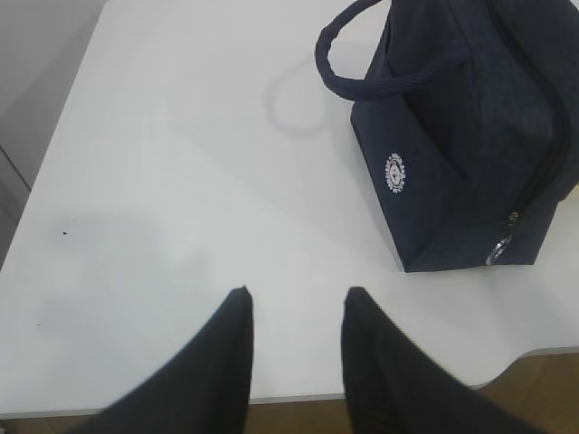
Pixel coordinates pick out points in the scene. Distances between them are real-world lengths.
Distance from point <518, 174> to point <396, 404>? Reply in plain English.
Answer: About 25.1 centimetres, straight-line.
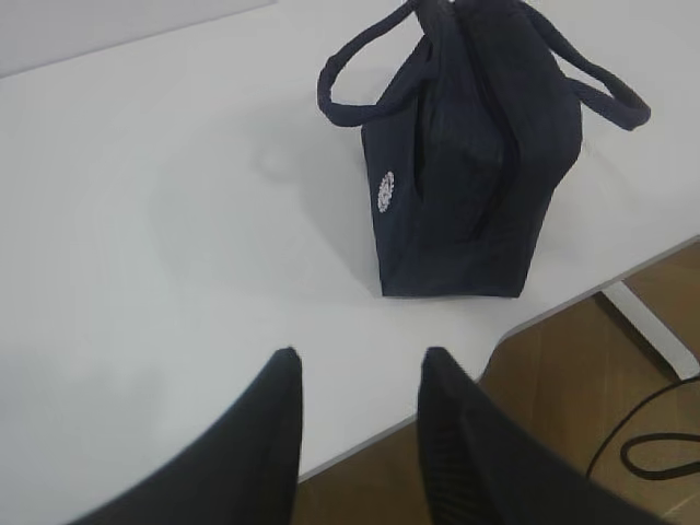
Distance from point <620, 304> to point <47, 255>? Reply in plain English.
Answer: About 119.4 centimetres, straight-line.
